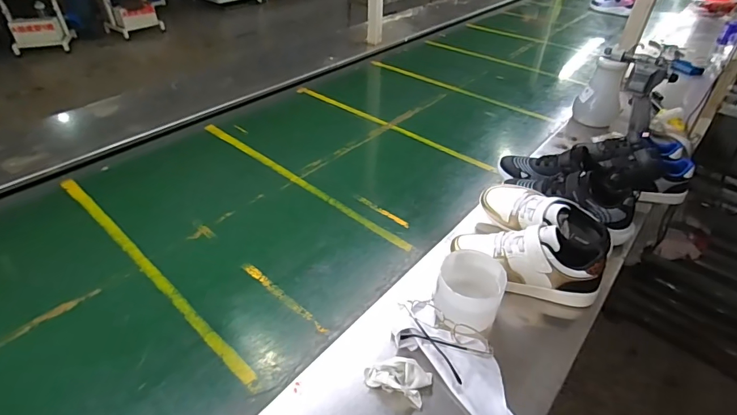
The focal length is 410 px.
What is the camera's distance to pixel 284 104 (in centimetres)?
122.4

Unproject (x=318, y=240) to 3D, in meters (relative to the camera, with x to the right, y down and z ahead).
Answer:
(-0.094, 0.062, 0.784)

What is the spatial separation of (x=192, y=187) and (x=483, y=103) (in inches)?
33.16

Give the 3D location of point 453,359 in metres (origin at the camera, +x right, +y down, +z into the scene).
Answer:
(0.115, 0.204, 0.556)

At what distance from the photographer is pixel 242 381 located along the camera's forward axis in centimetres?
56.2

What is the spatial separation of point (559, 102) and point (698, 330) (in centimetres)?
84.6

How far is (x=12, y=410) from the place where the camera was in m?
0.510

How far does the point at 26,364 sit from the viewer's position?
0.561 m

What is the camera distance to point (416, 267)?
2.288ft

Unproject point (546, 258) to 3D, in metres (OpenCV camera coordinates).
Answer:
(0.259, 0.074, 0.602)

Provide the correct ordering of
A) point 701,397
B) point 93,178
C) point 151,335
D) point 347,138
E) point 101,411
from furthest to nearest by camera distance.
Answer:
point 701,397
point 347,138
point 93,178
point 151,335
point 101,411

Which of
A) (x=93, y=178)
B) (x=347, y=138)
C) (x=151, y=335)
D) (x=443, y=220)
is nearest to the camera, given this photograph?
(x=151, y=335)

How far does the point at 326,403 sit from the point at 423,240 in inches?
14.19

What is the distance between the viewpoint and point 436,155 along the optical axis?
1.020 m

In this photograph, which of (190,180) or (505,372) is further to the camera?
(190,180)

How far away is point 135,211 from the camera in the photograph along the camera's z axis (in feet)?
2.738

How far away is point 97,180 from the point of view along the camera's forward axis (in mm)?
910

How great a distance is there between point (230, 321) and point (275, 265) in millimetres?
127

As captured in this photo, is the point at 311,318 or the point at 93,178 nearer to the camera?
the point at 311,318

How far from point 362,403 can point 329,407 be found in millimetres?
41

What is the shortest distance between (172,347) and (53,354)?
0.157 m

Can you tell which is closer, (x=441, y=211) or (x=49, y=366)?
(x=49, y=366)

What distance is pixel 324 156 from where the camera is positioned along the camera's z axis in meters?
1.014
